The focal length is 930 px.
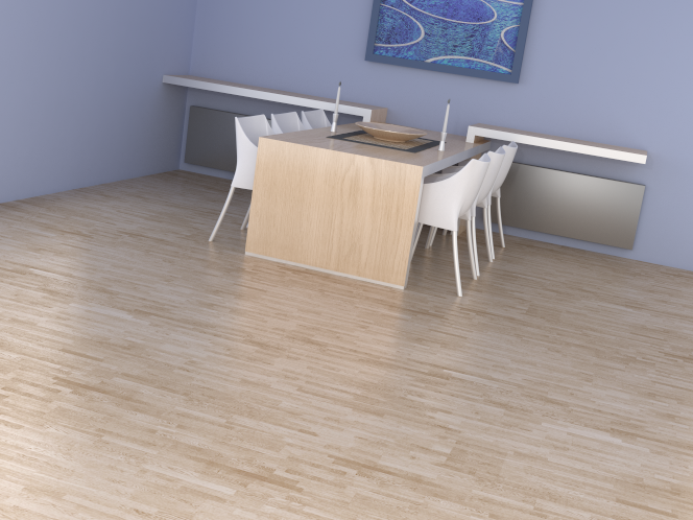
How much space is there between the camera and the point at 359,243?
535cm

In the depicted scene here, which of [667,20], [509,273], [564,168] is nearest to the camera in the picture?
[509,273]

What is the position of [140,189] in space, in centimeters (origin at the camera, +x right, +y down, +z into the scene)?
(-158, -54, 709)

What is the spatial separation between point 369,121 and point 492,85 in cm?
102

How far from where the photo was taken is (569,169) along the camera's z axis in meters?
7.19

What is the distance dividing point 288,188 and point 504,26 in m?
2.65

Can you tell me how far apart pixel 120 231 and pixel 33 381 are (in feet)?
8.04

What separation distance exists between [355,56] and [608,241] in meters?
2.51

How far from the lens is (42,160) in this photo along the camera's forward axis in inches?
248

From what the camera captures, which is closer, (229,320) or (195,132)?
(229,320)

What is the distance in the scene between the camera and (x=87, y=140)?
6.76 meters

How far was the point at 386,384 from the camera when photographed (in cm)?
382

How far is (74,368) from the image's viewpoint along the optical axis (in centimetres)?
353

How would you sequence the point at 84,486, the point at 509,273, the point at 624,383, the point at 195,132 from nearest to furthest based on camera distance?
the point at 84,486
the point at 624,383
the point at 509,273
the point at 195,132

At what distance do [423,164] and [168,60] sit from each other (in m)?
3.26

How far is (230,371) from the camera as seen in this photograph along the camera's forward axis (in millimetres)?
3724

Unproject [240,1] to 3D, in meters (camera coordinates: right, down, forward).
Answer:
(-0.90, -2.19, 7.77)

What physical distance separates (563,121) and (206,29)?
10.3 ft

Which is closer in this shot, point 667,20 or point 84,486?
point 84,486

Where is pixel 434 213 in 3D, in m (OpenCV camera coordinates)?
(0.51, -0.27, 5.34)

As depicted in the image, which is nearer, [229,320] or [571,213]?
[229,320]

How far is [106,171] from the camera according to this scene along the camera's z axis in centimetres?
711

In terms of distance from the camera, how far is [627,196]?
7011mm
